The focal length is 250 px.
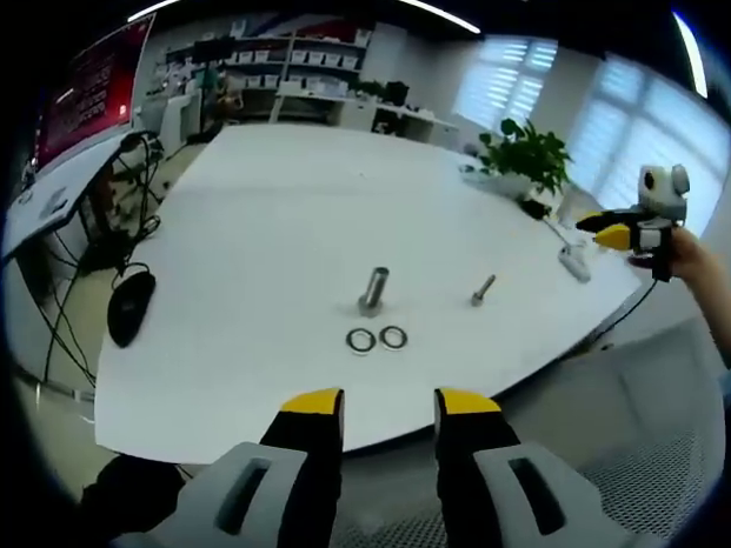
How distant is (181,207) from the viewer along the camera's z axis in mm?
400

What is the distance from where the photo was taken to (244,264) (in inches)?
13.31

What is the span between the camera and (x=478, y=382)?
0.28 metres

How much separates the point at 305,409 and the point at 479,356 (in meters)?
0.29

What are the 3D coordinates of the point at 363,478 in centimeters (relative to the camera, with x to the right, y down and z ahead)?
(-0.7, 19.6, 18.1)

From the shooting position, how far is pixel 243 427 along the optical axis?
18.9cm

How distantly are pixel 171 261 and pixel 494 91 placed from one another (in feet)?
14.76

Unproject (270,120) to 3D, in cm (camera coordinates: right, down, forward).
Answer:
(-130.8, -204.1, 270.6)

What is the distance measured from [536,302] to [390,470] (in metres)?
0.42

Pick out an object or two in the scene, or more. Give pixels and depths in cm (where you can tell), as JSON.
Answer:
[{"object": "potted plant", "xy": [529, 147], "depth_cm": 73.7}, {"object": "threaded stud", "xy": [372, 288], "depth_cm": 30.1}, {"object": "white table", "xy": [277, 216], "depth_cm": 43.5}, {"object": "small bolt", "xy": [478, 295], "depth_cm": 37.1}, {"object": "black mouse", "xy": [126, 309]}]

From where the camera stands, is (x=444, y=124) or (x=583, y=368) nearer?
(x=583, y=368)

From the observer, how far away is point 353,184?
23.58 inches

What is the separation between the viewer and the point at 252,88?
3.19 metres

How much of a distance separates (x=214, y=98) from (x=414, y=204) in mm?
4396

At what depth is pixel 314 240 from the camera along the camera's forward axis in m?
0.41

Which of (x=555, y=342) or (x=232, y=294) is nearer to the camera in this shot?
(x=232, y=294)

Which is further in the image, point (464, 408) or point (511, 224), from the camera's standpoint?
point (511, 224)

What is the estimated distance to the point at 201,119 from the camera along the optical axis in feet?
8.98
